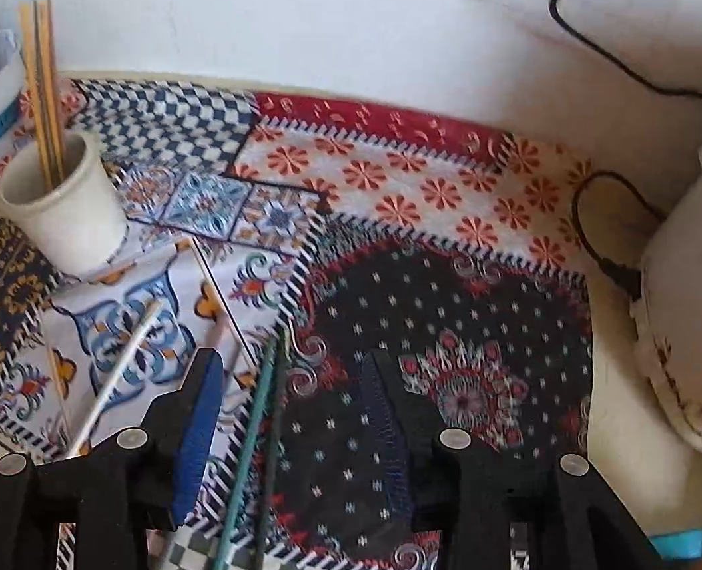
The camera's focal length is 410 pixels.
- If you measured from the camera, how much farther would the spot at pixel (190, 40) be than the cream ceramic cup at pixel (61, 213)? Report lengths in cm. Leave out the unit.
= 10
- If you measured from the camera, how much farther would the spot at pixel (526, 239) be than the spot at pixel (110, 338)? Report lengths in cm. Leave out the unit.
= 9
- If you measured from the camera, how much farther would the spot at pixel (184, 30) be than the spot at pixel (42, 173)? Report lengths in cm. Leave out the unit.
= 7
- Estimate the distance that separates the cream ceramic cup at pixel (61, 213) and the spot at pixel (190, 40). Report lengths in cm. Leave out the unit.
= 23
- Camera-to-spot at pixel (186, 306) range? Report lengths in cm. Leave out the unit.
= 29
